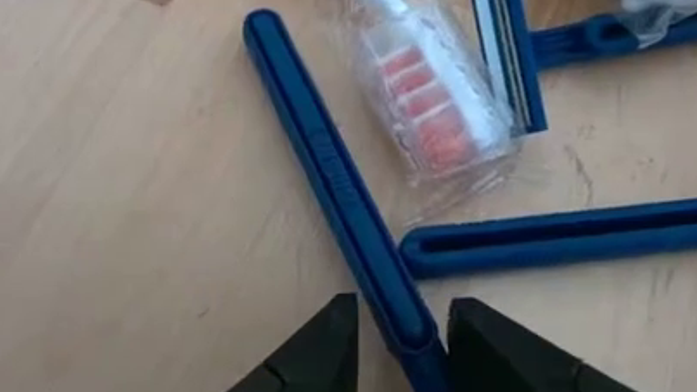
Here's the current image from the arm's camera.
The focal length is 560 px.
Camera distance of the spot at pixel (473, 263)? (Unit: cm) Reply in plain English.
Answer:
It's 9.5 centimetres away.
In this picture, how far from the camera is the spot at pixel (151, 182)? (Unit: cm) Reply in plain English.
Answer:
9.6 centimetres from the camera.
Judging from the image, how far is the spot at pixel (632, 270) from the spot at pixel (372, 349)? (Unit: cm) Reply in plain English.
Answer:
~4.9 centimetres
